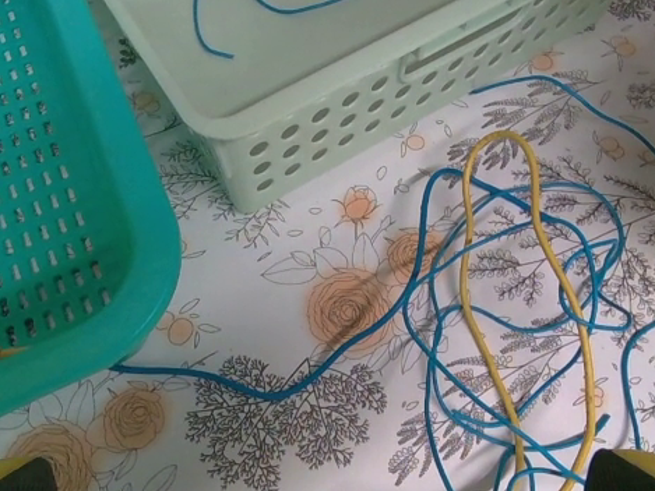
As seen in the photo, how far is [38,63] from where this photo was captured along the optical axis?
30.8 cm

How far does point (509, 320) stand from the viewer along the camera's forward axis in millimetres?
247

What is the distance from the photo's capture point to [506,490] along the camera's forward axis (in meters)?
0.22

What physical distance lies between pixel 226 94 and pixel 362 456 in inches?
7.85

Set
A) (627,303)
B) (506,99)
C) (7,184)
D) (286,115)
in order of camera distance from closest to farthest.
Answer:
(286,115)
(627,303)
(7,184)
(506,99)

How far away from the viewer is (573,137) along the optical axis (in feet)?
0.95

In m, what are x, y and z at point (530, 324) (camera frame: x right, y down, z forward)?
(0.091, 0.036, 0.246)

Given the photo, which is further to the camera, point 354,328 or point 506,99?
point 506,99

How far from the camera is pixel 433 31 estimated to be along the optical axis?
0.21 meters

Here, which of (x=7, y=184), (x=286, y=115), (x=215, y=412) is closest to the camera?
(x=286, y=115)

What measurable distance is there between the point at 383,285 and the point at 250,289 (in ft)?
0.20

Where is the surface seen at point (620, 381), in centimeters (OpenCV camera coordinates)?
(12.7, 5.9, 23.5)

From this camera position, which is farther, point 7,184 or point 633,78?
point 633,78

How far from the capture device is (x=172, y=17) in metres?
0.32

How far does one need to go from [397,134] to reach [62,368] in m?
0.21

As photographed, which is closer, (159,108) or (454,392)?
(454,392)

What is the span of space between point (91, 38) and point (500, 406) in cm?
21.0

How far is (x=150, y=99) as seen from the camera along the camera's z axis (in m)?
0.30

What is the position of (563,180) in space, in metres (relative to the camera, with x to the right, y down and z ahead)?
(0.118, -0.032, 0.277)

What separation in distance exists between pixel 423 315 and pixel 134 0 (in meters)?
0.25

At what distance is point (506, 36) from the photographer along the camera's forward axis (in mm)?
266

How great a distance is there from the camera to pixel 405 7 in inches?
12.77

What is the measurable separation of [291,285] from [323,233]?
1.21 inches
